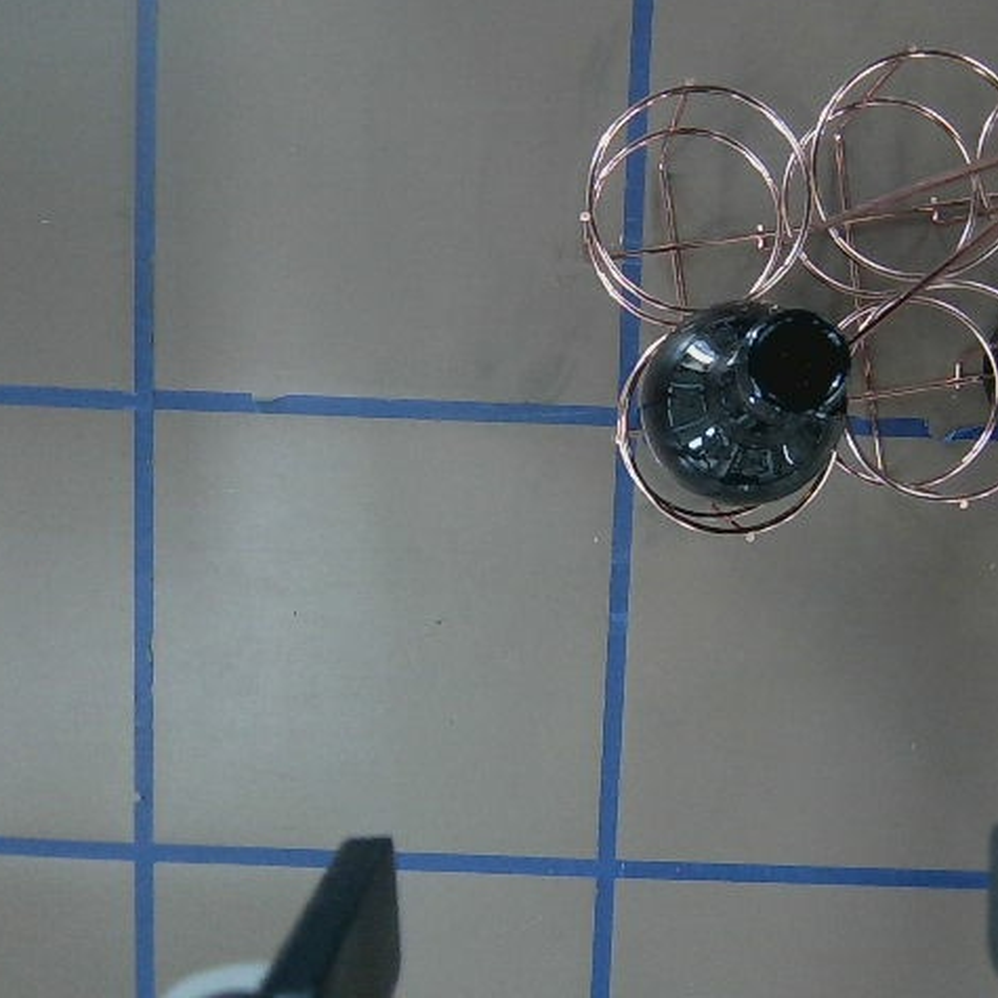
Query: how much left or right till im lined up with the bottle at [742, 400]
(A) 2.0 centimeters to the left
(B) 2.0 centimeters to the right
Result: B
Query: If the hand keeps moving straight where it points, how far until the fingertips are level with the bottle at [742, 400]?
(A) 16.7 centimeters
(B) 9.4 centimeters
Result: B
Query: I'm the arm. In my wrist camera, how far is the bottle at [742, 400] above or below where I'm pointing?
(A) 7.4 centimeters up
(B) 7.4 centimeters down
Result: A
